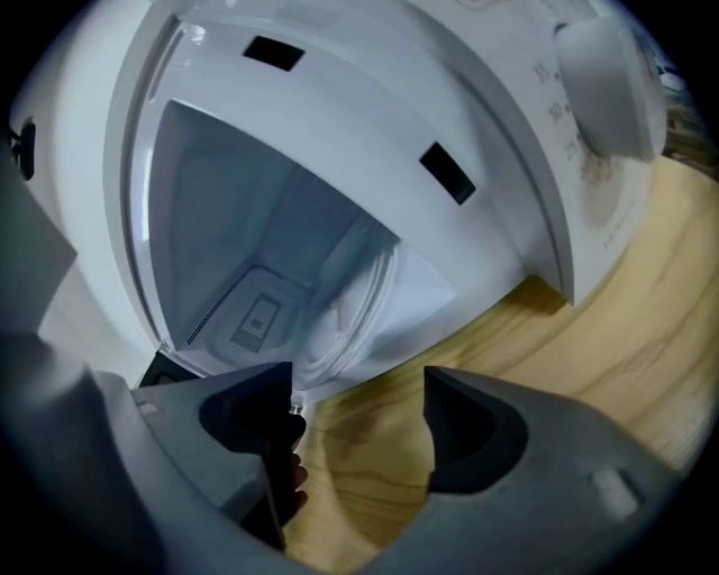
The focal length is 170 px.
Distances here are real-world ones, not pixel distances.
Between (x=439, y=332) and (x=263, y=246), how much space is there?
37.1cm

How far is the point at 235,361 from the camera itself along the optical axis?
22.8 cm

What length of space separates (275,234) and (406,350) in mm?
328

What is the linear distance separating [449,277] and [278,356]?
31.1 centimetres

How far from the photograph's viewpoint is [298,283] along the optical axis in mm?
415

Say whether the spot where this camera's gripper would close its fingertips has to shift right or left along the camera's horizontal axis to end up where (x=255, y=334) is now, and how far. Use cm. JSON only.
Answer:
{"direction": "left", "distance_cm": 19.3}

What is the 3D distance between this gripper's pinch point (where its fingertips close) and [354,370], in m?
0.053

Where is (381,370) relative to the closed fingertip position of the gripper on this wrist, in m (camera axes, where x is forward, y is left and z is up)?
(0.040, -0.029, -0.026)

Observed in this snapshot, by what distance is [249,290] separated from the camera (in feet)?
1.088

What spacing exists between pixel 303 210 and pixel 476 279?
30.9 centimetres

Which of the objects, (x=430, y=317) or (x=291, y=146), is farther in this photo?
(x=430, y=317)

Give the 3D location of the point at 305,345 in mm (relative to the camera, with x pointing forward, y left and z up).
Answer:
(273, 89, -103)

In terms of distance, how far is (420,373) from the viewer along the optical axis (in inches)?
5.26

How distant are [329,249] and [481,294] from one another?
0.316 meters

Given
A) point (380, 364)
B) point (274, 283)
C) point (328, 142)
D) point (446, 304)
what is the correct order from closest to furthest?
point (328, 142) → point (446, 304) → point (380, 364) → point (274, 283)

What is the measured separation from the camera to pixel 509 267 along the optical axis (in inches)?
2.93

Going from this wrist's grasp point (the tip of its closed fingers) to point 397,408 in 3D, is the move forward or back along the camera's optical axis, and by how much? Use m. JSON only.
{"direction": "forward", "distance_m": 0.028}

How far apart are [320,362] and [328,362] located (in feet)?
0.065

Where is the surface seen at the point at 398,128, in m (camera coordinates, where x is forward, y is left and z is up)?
(0.044, -0.014, 0.052)

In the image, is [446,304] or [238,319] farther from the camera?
[238,319]

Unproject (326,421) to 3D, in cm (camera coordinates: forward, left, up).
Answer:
(19.7, 4.3, -19.1)

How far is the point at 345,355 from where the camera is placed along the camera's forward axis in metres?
0.170

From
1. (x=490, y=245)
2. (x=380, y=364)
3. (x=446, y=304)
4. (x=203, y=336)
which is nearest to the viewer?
(x=490, y=245)

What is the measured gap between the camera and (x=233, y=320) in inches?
10.82

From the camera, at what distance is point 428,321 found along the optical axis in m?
0.102

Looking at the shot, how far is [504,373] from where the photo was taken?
0.259 ft

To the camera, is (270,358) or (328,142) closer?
(328,142)
